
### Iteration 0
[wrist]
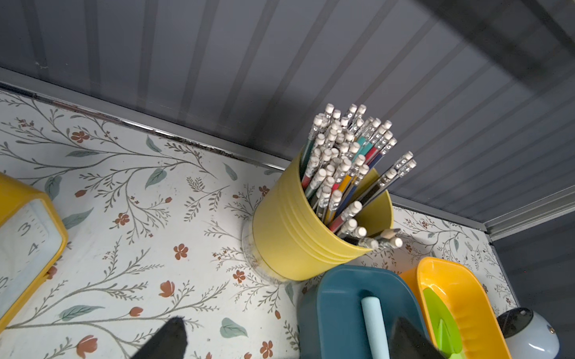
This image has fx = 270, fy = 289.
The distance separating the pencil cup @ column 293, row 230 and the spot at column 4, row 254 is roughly 220 millimetres.

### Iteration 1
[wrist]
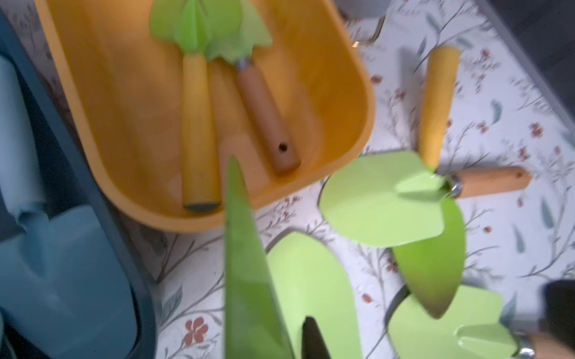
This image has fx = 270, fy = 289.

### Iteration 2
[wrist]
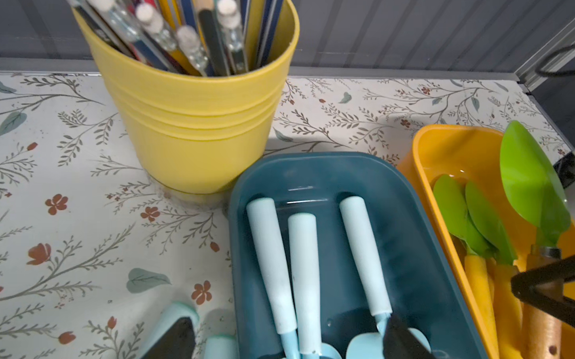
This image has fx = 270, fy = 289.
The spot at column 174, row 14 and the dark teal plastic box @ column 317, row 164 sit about 150 millimetres from each other.
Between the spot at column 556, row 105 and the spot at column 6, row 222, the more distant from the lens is the spot at column 556, row 105.
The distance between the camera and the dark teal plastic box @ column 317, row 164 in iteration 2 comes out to 240 millimetres.
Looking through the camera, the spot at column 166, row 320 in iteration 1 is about 173 millimetres away.
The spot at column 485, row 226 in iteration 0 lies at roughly 730 millimetres from the camera.
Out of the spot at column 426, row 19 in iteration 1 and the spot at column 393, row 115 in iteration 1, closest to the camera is the spot at column 393, row 115 in iteration 1.
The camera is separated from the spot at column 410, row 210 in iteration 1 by 211 millimetres.
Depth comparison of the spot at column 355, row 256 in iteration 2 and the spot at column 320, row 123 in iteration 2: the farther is the spot at column 320, row 123 in iteration 2.
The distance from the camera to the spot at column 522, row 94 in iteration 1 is 290 millimetres.
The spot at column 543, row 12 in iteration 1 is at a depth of 337 millimetres.
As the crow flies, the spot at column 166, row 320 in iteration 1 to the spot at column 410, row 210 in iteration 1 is 191 millimetres.
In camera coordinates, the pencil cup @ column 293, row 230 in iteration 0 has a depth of 244 millimetres.
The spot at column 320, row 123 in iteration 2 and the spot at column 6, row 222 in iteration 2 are 310 millimetres apart.
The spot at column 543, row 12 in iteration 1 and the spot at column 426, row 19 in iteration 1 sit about 182 millimetres from each other.
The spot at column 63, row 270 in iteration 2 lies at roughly 203 millimetres from the camera.
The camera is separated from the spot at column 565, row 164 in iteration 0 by 528 millimetres.
